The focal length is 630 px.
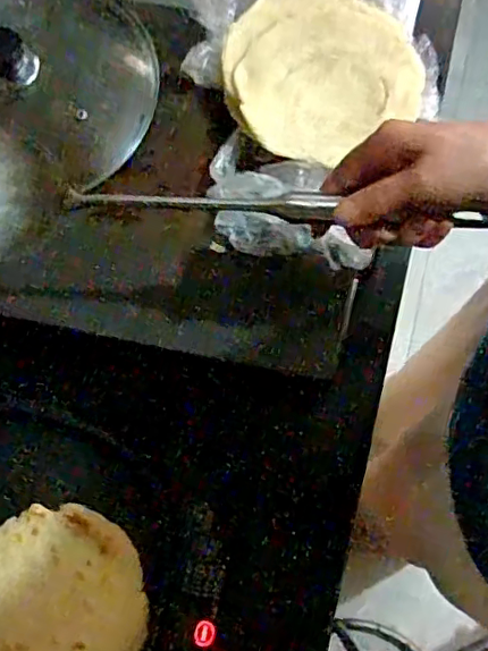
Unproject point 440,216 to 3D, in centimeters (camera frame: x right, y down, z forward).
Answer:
(12.5, -6.9, 41.3)

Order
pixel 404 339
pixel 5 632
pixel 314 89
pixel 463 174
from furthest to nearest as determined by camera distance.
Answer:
pixel 404 339 → pixel 314 89 → pixel 5 632 → pixel 463 174

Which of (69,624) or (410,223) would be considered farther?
(69,624)

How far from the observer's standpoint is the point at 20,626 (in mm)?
493

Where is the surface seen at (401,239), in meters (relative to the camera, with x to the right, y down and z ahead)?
(0.104, -0.057, 0.430)

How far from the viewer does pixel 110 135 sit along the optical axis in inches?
23.63

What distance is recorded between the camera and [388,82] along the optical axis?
581 mm

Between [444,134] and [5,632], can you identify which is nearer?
[444,134]

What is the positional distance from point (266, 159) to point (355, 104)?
0.095m

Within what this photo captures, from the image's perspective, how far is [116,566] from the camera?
516mm

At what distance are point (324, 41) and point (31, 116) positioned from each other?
277 millimetres

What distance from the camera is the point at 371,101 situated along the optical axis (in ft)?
1.887

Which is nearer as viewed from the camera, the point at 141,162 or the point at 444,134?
the point at 444,134

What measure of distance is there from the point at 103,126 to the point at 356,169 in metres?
0.286

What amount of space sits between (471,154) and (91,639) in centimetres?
45.9

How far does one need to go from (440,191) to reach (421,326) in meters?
1.164

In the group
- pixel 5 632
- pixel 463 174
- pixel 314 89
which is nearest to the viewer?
pixel 463 174

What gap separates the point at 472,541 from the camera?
1.491ft

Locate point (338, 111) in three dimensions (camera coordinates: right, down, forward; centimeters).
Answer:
(8.3, -18.8, 57.3)

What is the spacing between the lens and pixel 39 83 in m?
0.595

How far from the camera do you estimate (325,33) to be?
0.599 m

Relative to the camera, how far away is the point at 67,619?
50.1 centimetres

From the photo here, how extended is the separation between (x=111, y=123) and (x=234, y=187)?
0.142 metres
